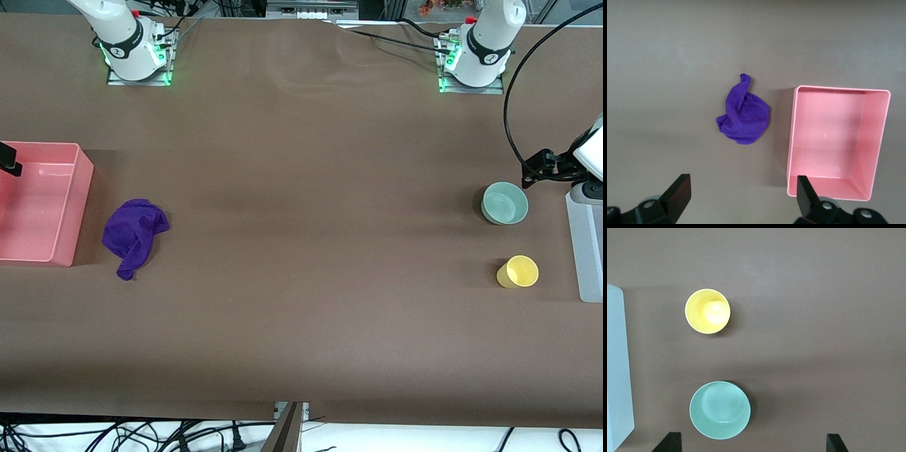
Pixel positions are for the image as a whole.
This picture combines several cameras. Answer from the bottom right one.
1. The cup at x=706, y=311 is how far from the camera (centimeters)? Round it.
About 49 cm.
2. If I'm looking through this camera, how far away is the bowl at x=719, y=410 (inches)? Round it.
The depth is 20 in.
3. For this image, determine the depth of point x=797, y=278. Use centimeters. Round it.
49 cm.
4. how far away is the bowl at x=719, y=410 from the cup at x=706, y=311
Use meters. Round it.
Approximately 0.21 m.
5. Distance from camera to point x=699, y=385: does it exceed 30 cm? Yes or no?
yes
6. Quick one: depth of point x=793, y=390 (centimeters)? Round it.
That's 52 cm.
